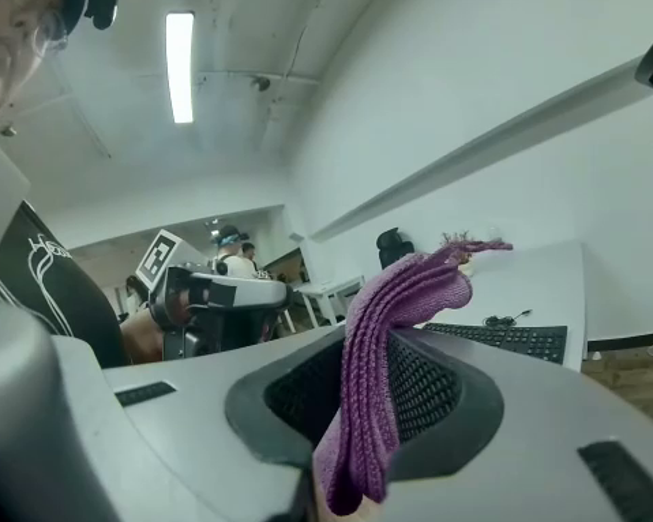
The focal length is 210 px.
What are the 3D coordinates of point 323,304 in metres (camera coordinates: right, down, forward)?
(-0.038, 0.511, 2.447)

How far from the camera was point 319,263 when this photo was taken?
3.506 meters

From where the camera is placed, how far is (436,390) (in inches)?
2.50

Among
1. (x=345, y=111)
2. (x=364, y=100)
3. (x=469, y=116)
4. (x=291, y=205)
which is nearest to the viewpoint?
(x=469, y=116)

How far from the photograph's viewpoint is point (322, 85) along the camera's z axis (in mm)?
1859

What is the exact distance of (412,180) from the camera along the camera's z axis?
1.464 meters

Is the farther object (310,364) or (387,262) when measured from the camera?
(387,262)

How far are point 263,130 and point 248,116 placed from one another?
1.067 feet

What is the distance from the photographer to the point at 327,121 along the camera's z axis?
1.989 metres

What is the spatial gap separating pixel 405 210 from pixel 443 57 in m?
1.197

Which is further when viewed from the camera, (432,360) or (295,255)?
(295,255)

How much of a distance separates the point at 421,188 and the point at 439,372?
163.6 cm

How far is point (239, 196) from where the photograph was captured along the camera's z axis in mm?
3089

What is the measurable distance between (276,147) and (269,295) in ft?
11.901

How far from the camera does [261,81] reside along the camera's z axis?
157.2cm

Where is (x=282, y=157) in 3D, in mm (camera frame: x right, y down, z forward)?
(-818, -1775, 3351)

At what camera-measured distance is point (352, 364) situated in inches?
3.78

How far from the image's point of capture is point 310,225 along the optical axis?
3185 millimetres

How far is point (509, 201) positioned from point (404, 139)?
843mm

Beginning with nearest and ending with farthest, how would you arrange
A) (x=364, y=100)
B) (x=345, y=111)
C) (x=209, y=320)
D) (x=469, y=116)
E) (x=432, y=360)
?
(x=432, y=360) < (x=209, y=320) < (x=469, y=116) < (x=364, y=100) < (x=345, y=111)

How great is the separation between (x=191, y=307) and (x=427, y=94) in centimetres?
154.5

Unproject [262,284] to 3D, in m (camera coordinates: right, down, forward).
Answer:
(-0.062, 0.023, 0.203)
